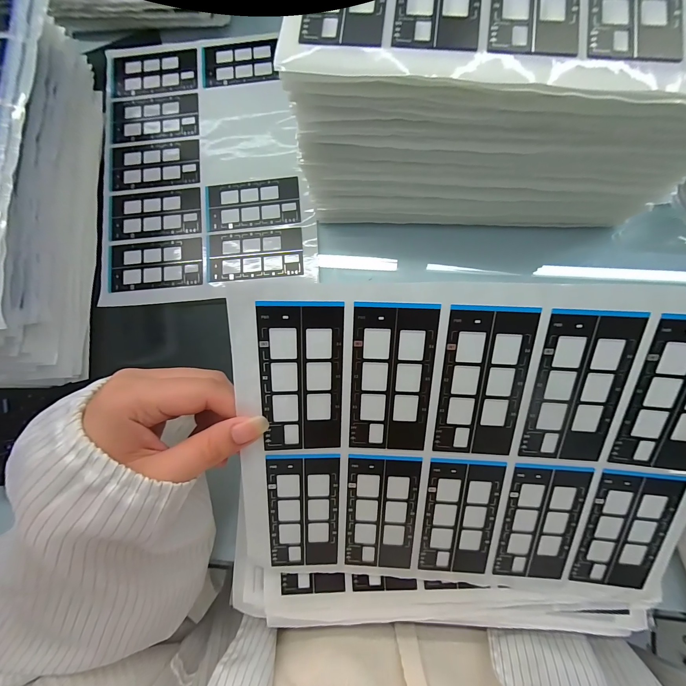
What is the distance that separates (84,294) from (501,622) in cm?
42.6

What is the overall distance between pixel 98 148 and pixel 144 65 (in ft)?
0.338

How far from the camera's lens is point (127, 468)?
0.477 ft

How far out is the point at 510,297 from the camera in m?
0.158

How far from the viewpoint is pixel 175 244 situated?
0.290m

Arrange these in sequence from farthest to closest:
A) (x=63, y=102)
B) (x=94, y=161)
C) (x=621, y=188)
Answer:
(x=94, y=161) → (x=63, y=102) → (x=621, y=188)

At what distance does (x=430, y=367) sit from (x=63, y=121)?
1.203 feet

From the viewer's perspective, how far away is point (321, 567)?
219 mm

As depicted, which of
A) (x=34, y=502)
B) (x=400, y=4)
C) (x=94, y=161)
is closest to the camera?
(x=34, y=502)

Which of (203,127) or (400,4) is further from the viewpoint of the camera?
(203,127)

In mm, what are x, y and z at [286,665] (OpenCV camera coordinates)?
(-39, 224, 211)

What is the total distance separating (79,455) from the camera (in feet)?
0.472

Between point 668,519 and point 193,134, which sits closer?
point 668,519

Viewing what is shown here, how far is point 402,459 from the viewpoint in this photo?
7.51 inches

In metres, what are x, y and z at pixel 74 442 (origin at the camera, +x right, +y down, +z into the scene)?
(-0.127, 0.048, 0.144)

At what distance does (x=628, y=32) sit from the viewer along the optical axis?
15.8 cm

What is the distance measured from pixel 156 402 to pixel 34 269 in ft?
0.616

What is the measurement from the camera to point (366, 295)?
0.164 m

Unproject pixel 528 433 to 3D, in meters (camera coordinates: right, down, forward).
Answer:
(0.110, 0.054, 0.180)

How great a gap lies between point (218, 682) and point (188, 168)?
0.406 m

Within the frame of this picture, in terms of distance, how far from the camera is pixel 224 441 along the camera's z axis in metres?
0.165

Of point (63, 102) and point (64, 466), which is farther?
point (63, 102)

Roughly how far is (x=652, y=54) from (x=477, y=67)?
0.288 ft
